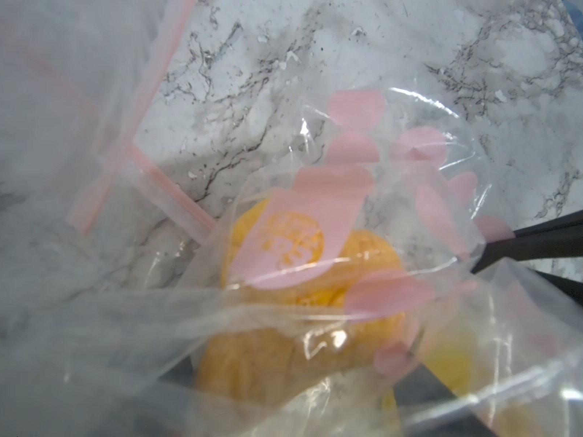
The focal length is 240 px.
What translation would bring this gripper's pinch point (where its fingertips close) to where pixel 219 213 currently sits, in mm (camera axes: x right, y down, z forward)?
(-35, -54, 29)

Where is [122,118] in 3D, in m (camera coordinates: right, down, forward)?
(-0.080, -0.044, 0.115)

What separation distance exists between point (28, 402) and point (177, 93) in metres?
0.138

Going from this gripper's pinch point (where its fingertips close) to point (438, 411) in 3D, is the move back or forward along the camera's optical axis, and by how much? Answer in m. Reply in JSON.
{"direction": "back", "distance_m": 0.026}

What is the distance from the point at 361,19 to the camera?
0.182 metres

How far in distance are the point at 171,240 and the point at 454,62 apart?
0.845 feet

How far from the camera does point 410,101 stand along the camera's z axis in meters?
0.186

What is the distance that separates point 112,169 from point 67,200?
21mm

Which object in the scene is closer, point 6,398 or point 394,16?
point 6,398

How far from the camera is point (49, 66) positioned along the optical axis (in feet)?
0.357

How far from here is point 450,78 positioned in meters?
0.207

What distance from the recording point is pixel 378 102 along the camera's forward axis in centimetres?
17.4

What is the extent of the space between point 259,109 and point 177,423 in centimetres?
14.0

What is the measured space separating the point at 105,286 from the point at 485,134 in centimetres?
28.4

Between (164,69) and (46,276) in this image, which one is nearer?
(46,276)

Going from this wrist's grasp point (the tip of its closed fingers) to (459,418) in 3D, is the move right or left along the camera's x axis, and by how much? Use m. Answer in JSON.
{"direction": "right", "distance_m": 0.045}

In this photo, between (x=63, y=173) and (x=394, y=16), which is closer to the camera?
(x=63, y=173)

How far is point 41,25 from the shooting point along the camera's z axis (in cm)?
11.0

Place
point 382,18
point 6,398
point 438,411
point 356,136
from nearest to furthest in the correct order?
point 438,411, point 6,398, point 356,136, point 382,18

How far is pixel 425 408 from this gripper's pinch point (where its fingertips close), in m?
0.047

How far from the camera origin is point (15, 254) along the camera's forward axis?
0.308ft

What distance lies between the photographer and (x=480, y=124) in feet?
0.695

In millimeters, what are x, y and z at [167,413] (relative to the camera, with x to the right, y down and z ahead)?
(-40, 60, 78)

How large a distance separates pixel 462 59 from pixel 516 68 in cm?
7.8

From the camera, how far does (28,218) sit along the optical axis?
0.097 metres

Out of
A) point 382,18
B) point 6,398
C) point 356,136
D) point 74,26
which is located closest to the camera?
point 6,398

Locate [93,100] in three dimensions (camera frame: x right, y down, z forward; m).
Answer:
(-0.092, -0.051, 0.112)
